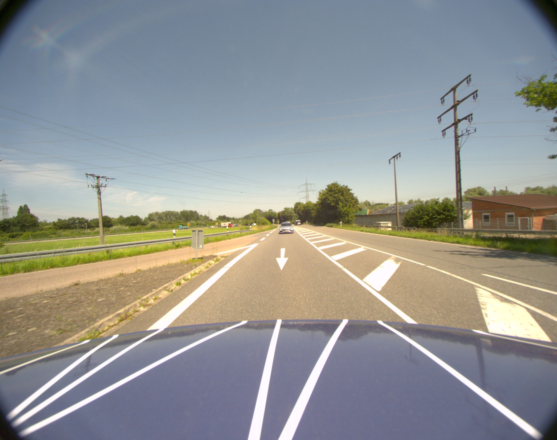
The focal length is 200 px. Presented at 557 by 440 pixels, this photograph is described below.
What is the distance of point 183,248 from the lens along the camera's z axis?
14.7 meters

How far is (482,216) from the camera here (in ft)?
94.6

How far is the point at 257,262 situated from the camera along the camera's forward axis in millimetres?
8118

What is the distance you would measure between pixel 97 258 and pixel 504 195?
161 ft

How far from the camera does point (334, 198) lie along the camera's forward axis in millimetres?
37362

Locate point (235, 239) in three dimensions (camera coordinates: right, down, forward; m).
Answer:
(-4.69, 1.85, 20.72)

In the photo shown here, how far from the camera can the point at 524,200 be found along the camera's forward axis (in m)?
27.0

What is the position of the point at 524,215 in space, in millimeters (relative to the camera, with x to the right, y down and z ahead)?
(30119, -840, 24020)

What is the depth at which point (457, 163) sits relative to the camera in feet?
70.0

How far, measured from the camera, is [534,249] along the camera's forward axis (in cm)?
743

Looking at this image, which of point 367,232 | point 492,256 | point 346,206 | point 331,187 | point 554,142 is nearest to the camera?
point 492,256

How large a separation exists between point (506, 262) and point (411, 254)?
8.98 feet

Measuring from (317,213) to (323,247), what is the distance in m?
45.6

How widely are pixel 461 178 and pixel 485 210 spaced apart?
42.4 feet

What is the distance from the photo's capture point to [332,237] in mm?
17435

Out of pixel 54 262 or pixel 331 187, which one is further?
pixel 331 187

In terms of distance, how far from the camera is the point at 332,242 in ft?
46.8

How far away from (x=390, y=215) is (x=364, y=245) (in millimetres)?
37786

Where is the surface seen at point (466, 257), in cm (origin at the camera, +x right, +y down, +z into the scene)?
(724, 136, 757)

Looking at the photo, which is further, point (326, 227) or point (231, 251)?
point (326, 227)

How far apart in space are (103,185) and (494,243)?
52.7 metres

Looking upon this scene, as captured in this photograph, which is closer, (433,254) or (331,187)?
(433,254)

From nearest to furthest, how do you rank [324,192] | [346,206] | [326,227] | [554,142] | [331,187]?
[554,142] → [326,227] → [346,206] → [331,187] → [324,192]
